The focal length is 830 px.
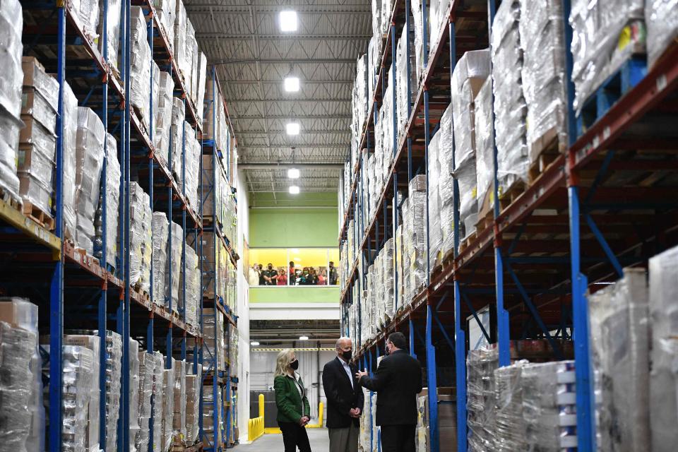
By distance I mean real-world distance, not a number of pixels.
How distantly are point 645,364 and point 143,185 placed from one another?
10.4 m

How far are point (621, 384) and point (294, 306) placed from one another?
29632 millimetres

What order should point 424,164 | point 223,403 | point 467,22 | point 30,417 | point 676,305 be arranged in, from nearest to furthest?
point 676,305, point 30,417, point 467,22, point 424,164, point 223,403

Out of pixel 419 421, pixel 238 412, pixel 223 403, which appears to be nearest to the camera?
pixel 419 421

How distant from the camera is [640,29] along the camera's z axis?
348cm

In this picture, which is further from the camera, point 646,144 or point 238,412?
point 238,412

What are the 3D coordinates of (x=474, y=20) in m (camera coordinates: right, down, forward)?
(1.22, -1.85, 7.42)

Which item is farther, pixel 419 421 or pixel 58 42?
pixel 419 421

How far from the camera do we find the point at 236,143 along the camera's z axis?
27.9 m

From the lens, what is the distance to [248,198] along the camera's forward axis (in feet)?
109

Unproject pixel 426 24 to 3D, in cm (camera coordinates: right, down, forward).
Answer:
(92, -212, 869)

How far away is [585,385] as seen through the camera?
13.8ft

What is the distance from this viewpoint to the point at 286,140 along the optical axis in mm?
27797

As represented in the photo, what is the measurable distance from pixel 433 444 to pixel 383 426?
0.55m

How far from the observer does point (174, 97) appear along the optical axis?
12703 millimetres

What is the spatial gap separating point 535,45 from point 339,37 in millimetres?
15641

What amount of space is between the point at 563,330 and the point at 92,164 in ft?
16.3

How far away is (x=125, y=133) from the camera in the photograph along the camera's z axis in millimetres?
9297

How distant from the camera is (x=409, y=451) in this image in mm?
8258

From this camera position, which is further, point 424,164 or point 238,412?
point 238,412

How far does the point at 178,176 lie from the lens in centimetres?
1270

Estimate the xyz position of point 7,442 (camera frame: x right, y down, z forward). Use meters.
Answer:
(-2.11, 1.38, 5.25)

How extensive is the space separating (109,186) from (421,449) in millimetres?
4259
